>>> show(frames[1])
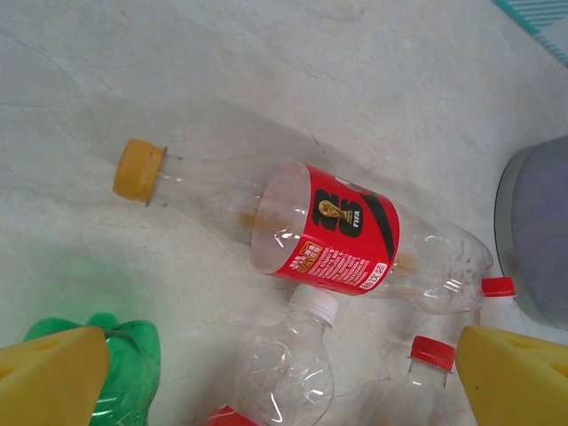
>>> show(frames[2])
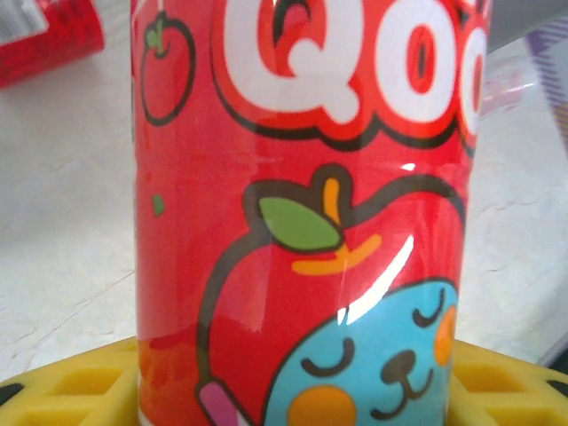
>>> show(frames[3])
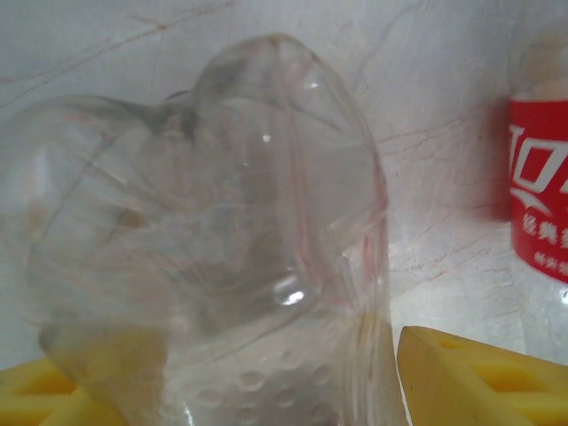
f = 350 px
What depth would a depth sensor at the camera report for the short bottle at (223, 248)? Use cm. approx. 9.6 centimetres
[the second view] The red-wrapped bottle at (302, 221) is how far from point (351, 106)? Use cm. approx. 1.7 centimetres
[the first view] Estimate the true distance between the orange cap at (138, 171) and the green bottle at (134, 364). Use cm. approx. 8.7 centimetres
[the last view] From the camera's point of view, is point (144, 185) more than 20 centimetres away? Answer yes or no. no
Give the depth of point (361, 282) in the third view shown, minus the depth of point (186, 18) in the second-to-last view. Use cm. 6.0 centimetres
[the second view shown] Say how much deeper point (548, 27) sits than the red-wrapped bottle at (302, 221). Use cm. approx. 47.3 centimetres
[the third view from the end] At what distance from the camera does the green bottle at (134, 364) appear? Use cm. approx. 15.1 centimetres
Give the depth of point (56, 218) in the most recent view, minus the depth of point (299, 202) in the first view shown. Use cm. -9.5 centimetres
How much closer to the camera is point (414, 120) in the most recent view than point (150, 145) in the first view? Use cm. 7.0 centimetres
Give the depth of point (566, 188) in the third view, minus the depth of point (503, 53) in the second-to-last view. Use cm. -36.2 centimetres
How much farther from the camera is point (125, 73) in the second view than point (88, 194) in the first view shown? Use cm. 4.8 centimetres
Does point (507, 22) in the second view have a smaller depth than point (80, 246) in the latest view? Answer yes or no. no
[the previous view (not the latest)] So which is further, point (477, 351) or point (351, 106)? point (477, 351)
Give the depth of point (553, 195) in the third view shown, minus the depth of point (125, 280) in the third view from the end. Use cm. -10.8 centimetres
